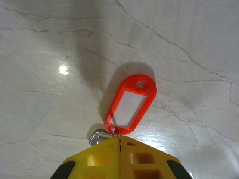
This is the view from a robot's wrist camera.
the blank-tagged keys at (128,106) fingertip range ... 0.025 m
